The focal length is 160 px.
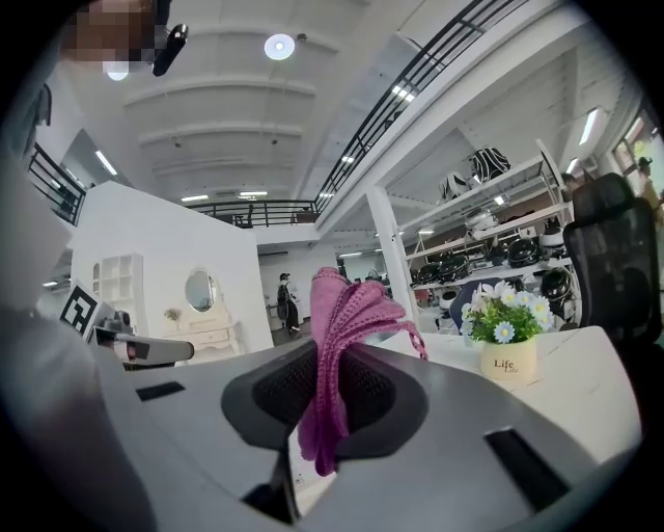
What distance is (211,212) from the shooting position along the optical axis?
3813 millimetres

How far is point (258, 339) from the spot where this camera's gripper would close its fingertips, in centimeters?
249.9

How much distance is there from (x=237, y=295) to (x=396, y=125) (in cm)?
319.6

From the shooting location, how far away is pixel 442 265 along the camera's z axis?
5.416 feet

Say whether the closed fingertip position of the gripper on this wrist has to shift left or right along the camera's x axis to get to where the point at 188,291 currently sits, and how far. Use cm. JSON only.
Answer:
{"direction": "left", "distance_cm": 203.7}

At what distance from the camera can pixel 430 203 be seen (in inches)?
150.11

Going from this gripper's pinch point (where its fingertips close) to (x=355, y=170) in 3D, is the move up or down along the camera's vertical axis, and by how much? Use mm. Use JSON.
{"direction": "up", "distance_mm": 1670}

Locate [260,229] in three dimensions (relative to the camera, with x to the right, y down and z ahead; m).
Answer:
(-1.846, -0.939, 3.939)

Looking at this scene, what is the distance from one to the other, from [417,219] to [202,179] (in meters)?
7.764

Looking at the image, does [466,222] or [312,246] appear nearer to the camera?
[466,222]

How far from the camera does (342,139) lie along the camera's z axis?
5113 millimetres

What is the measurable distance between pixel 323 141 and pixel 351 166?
1631 mm

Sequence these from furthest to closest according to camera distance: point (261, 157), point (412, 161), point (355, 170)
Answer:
point (261, 157) → point (355, 170) → point (412, 161)

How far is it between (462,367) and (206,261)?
9.145 ft

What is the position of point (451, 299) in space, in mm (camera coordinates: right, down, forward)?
(1428, 416, 1550)

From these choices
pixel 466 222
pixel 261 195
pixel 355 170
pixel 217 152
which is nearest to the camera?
pixel 466 222

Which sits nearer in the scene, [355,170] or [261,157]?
[355,170]

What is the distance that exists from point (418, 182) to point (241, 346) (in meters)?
4.181

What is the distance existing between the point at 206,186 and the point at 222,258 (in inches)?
239.18

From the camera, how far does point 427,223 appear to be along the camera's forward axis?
2.086 metres

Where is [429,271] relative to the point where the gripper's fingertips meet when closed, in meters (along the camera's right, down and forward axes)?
(1.335, 0.046, 1.798)

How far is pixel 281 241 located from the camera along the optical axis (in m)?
4.130

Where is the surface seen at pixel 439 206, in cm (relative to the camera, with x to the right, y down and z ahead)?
(126.9, -67.4, 154.8)

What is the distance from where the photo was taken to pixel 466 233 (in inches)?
51.03

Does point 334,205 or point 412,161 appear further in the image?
point 334,205

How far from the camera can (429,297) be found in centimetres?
450.2

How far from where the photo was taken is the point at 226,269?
212.3cm
